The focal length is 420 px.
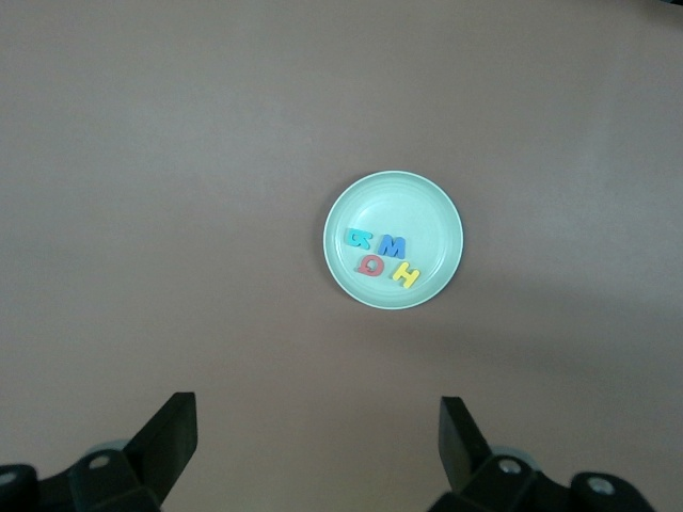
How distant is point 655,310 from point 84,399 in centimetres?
90.5

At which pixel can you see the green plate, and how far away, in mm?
(406,203), 605 mm

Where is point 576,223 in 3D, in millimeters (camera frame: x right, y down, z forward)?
(345, -55, 611)

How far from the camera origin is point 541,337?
0.634 metres

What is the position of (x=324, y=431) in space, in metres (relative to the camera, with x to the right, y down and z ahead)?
(-0.032, 0.274, 0.660)

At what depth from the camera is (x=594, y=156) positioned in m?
0.599

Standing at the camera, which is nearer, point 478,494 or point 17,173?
point 478,494

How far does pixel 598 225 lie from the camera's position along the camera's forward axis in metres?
0.611

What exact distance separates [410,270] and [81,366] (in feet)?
1.768

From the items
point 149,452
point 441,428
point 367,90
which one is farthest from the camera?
point 367,90

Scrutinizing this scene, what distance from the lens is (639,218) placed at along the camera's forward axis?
609 mm

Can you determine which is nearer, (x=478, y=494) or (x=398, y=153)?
(x=478, y=494)

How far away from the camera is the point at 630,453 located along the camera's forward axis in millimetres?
657

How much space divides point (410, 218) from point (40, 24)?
59.7 centimetres

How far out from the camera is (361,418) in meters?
0.656

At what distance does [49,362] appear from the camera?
2.134ft

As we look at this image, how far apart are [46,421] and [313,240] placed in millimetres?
526

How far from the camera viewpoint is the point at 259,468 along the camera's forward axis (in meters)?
0.670
